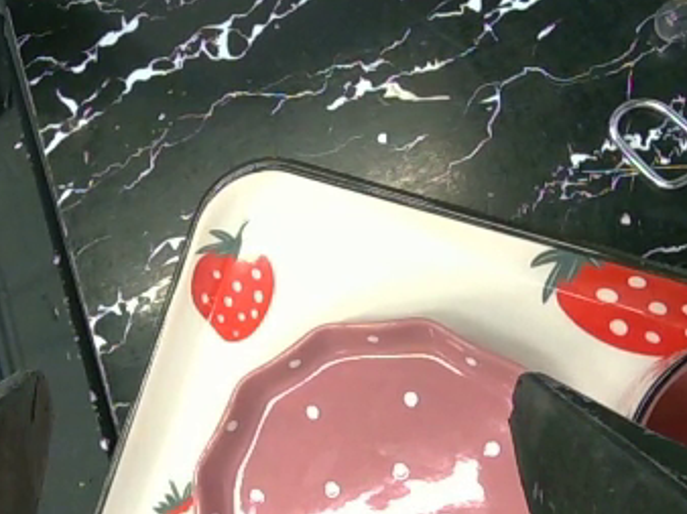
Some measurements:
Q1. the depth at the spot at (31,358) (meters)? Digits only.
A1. 0.459

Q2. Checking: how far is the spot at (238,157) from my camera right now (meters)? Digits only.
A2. 0.444

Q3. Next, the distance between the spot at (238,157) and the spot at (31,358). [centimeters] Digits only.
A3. 17.2

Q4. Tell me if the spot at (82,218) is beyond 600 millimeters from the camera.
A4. No.

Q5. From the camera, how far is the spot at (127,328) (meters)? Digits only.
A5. 0.447

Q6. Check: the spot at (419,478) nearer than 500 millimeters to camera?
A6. Yes.

